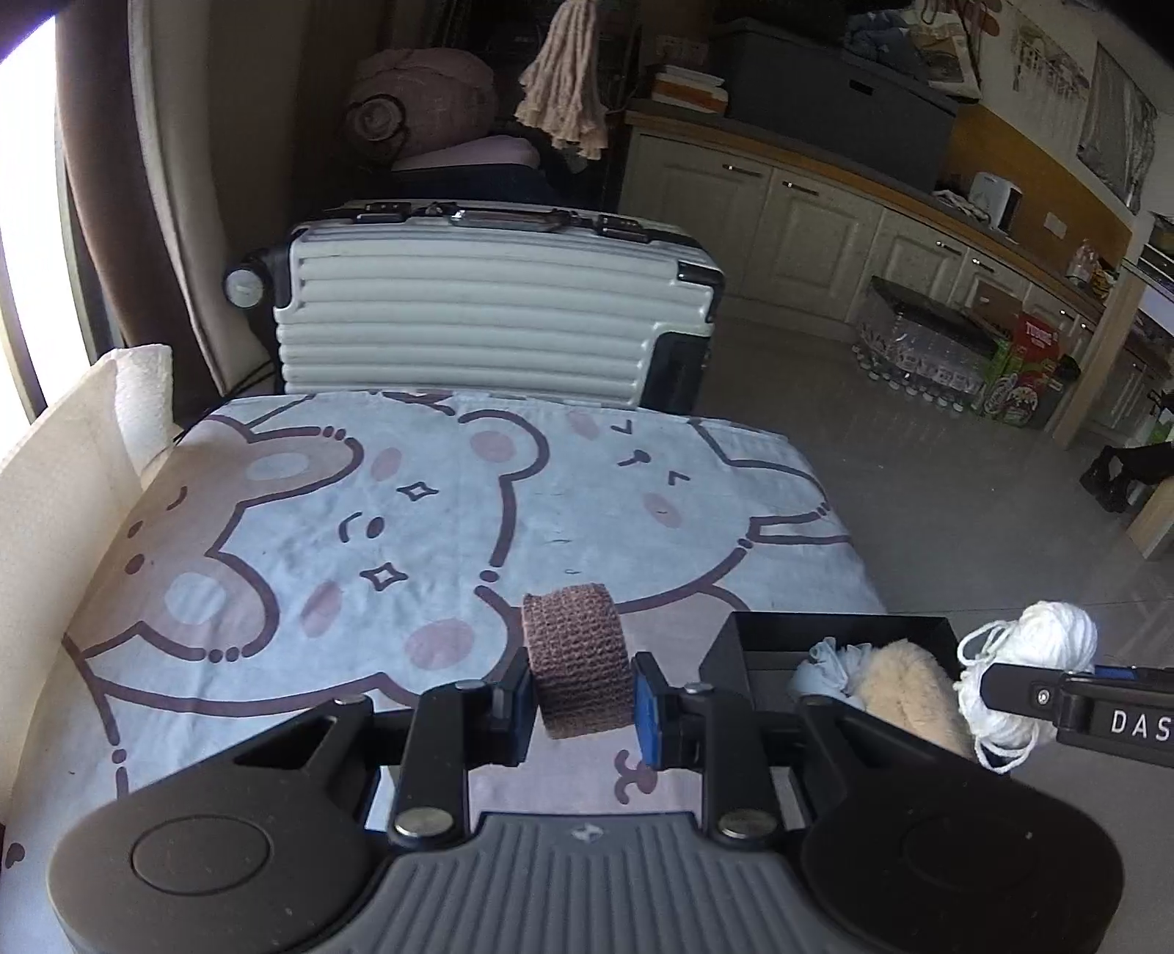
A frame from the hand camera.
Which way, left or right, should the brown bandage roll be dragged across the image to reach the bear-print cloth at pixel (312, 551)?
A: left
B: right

A

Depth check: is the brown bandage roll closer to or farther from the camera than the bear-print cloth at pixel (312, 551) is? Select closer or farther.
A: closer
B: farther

A

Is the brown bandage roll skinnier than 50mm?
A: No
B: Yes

B

